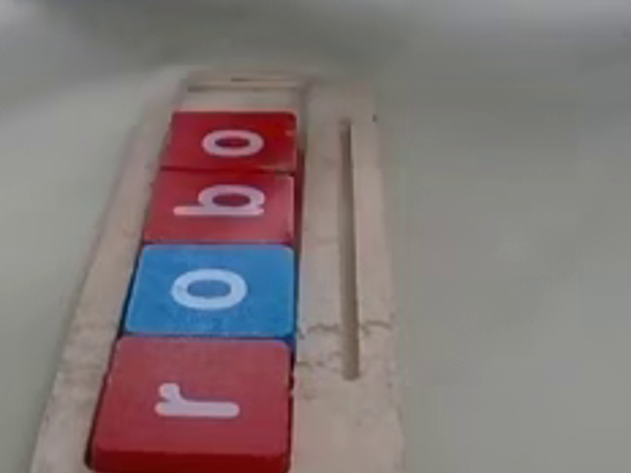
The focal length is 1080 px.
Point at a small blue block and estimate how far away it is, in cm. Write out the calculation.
Location: (235, 289)
Endpoints: (135, 287), (295, 294)
Size in pixels = √((295 - 135)² + (294 - 287)²) = 160 px
Real size ≈ 3.1 cm
Depth = focal length · real size / size in pixels = 1080 · 3.1 / 160 = 20.9 cm
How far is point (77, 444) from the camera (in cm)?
18.2
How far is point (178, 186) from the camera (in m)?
0.239
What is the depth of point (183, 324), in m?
0.199
